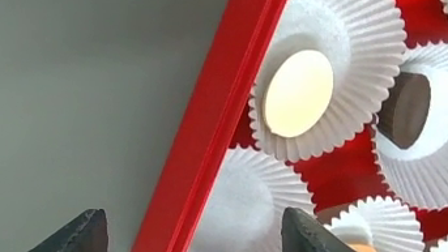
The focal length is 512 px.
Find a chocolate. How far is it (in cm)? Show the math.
Pixel: (405, 110)
Edges: (390, 140), (423, 74)
Span in the image = √((423 − 390)² + (140 − 74)²) = 74 px
Actual span ≈ 3.1 cm
Depth = focal length × actual span / span in the image = 512 × 3.1 / 74 = 21.4 cm
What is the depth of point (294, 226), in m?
0.129
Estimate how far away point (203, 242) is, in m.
0.245
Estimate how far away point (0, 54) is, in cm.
21.4
